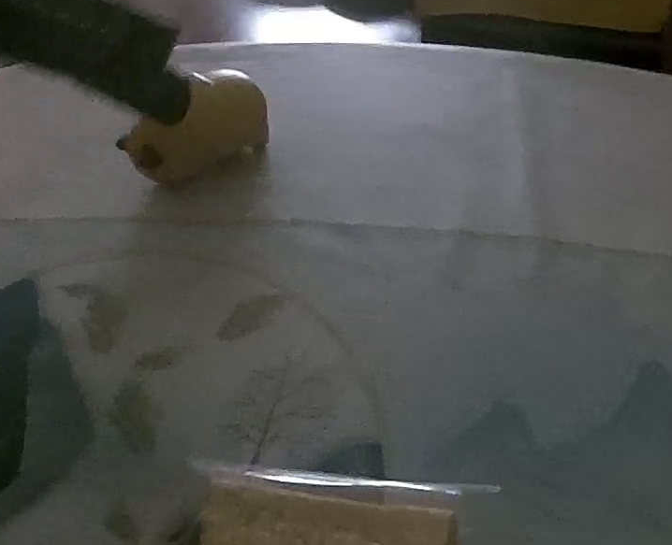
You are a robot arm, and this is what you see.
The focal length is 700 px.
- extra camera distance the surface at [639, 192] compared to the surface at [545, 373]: 3.0 in.
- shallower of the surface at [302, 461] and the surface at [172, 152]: The surface at [302, 461].
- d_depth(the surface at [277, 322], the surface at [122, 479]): 1.9 in.
